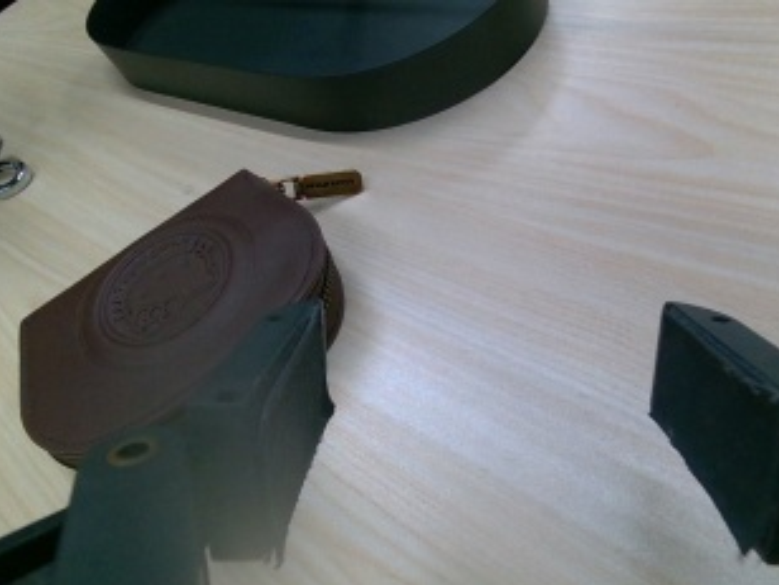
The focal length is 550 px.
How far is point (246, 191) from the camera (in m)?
0.20
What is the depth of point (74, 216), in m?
0.27
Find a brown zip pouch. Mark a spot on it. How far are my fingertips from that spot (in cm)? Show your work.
Where the fingertips would meet: at (485, 335), depth ≈ 11.2 cm
Brown zip pouch: at (127, 338), depth ≈ 17.1 cm
Ahead = object depth - fingertip depth = 17.1 - 11.2 = 5.9 cm
Right of the fingertips ≈ -10.7 cm
Down from the fingertips ≈ 0.4 cm
Straight-line distance = √(ahead² + right² + down²) = √(5.9² + (-10.7)² + 0.4²) = 12.2 cm
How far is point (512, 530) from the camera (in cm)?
14.0
